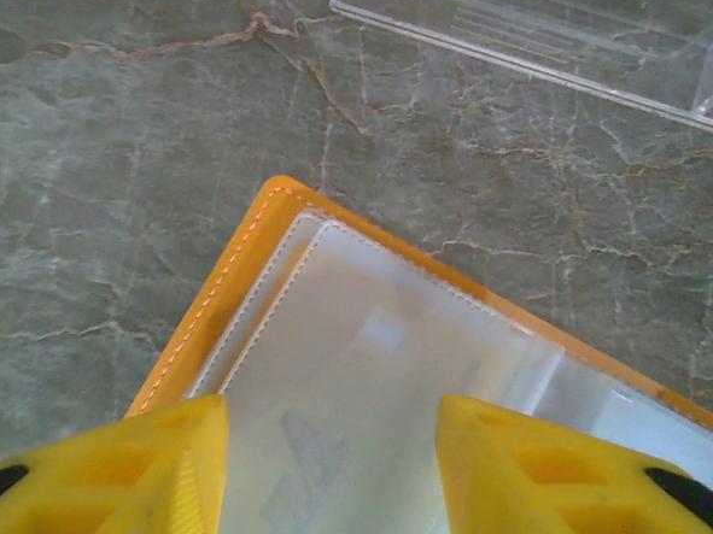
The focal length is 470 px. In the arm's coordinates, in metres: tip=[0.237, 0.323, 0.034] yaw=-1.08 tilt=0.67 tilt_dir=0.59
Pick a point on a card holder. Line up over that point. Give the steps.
Card holder: pixel (363, 365)
Going straight down, the gripper lands at: (339, 407)
Offset right in the image ≈ 0.006 m
Offset up in the image ≈ 0.009 m
Image right, in the arm's axes = (cos(yaw), sin(yaw)) = (cos(-1.08), sin(-1.08)) = (0.471, -0.882)
Image up, in the arm's axes = (-sin(yaw), cos(yaw)) = (0.882, 0.471)
Move = offset right × image right + offset up × image up = 0.006 × (0.471, -0.882) + 0.009 × (0.882, 0.471) = (0.011, -0.001) m
New position = tip + move = (0.237, 0.323) + (0.011, -0.001) = (0.248, 0.322) m
Length of the move = √(0.011² + (-0.001)²) = 0.011 m
Lined up before moving (within 0.02 m)? 0.011 < 0.02, so yes
